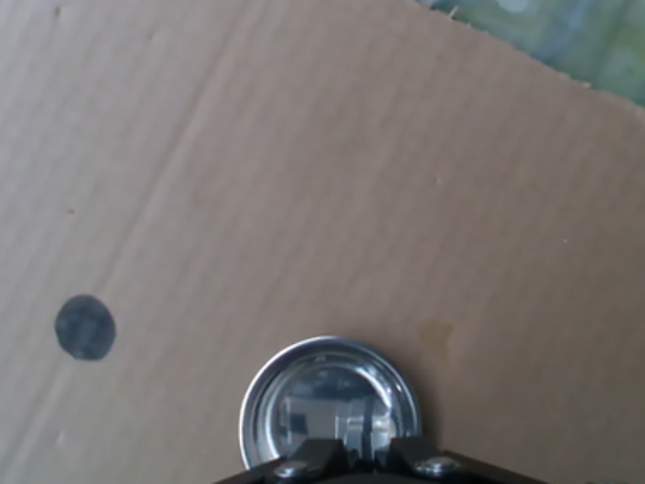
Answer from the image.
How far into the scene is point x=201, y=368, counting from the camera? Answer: Somewhere near 27.3 cm.
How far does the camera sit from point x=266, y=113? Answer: Maybe 27.2 cm.
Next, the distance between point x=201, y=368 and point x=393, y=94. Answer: That's roughly 11.7 cm.
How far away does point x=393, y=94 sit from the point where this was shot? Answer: It's roughly 27.0 cm from the lens.
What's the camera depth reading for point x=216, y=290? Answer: 27.3 cm from the camera.
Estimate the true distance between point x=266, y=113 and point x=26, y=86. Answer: It's about 8.4 cm.
